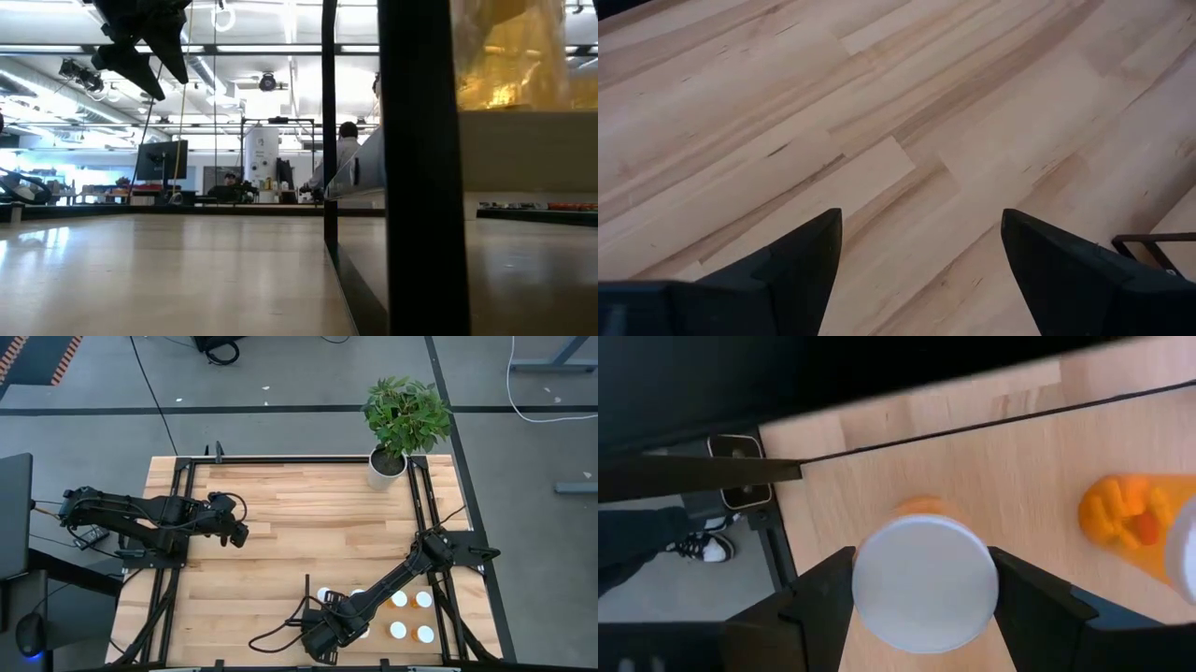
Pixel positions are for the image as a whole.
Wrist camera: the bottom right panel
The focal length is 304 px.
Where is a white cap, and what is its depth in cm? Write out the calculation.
Pixel: (924, 581)
Endpoints: (875, 533), (974, 637)
Size in the image = sqrt((974 - 875)^2 + (637 - 533)^2) = 144 px
Physical size ≈ 4.4 cm
Depth = focal length * physical size / size in the image = 304 * 4.4 / 144 = 9.3 cm
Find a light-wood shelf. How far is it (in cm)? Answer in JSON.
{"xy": [1019, 467], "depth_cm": 14.4}
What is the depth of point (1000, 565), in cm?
9.1
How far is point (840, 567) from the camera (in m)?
0.085
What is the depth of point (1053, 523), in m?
0.147
